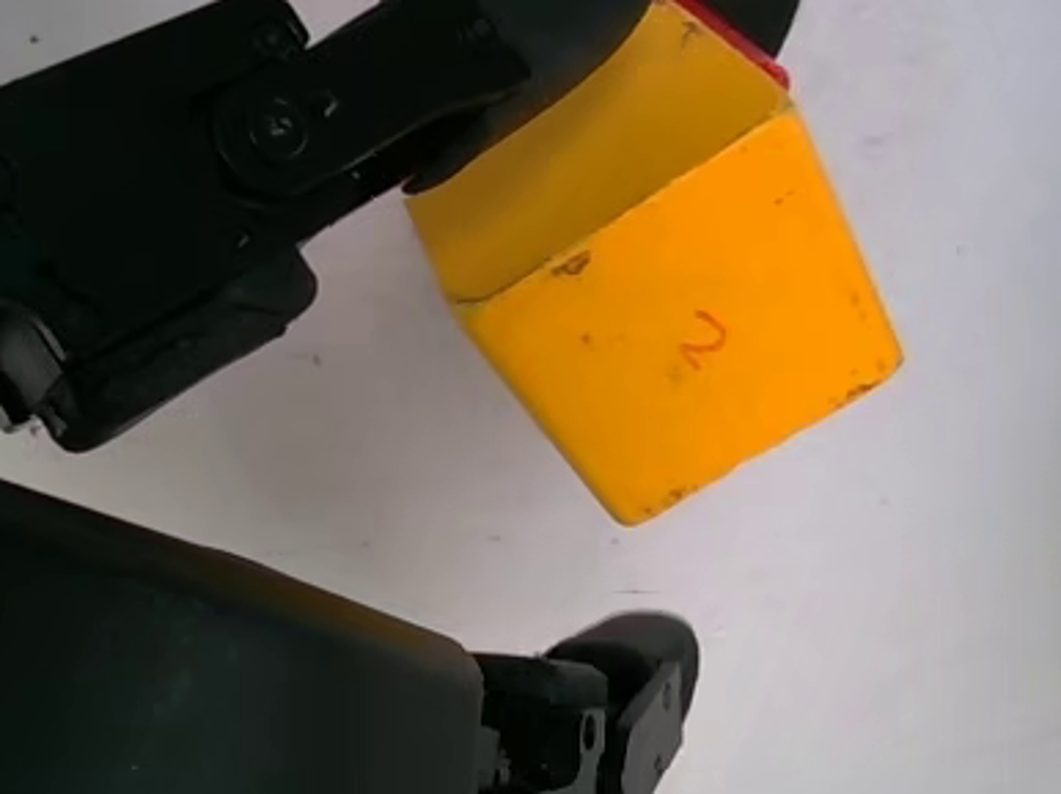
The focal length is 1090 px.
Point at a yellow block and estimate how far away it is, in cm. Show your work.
Pixel: (644, 256)
Edge pixels: (512, 389), (816, 157)
Span in pixels = √((816 - 512)² + (389 - 157)²) = 382 px
Physical span ≈ 4.5 cm
Distance from the camera = focal length · physical span / span in pixels = 1090 · 4.5 / 382 = 12.8 cm
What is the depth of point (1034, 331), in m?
0.283
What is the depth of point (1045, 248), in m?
0.267
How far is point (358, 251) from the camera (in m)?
0.233
